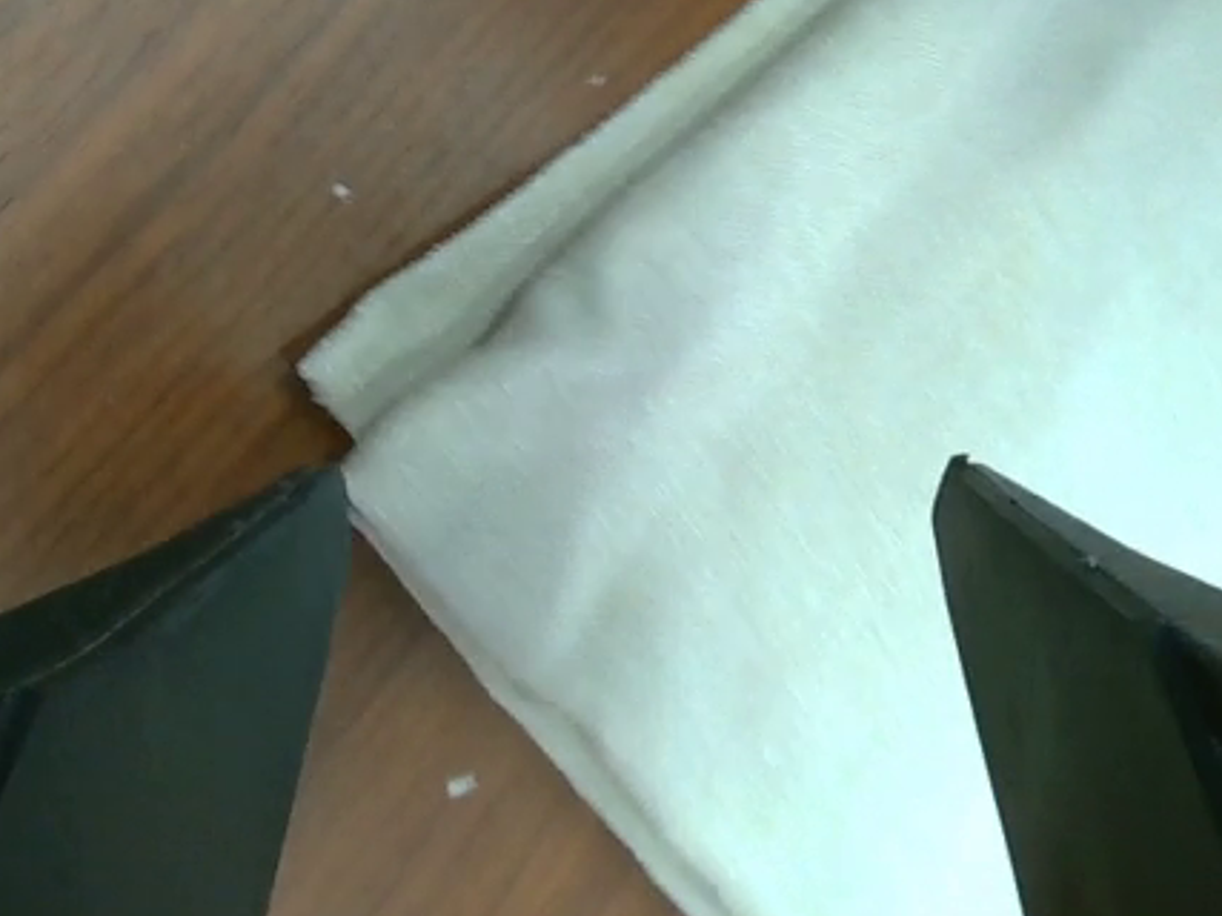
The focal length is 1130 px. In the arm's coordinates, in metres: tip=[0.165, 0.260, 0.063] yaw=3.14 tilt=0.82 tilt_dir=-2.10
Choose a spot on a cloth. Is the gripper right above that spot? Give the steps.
Cloth: at (1000, 193)
Going straight down, the gripper lands at: (502, 409)
Error right in the picture ~ 0.117 m
Error up in the picture ~ 0.034 m
Picture right, in the arm's axes = (cos(yaw), sin(yaw)) = (cos(3.14), sin(3.14)) = (-1.000, 0.002)
Picture up, in the arm's axes = (-sin(yaw), cos(yaw)) = (-0.002, -1.000)
Move = error right * picture right + error up * picture up = 0.117 * (-1.000, 0.002) + 0.034 * (-0.002, -1.000) = (-0.117, -0.034) m
Goal = tip + move = (0.165, 0.260) + (-0.117, -0.034) = (0.048, 0.226) m
Length of the move = sqrt((-0.117)**2 + (-0.034)**2) = 0.122 m
Lined up (within 0.02 m)? 0.122 >= 0.02, so no
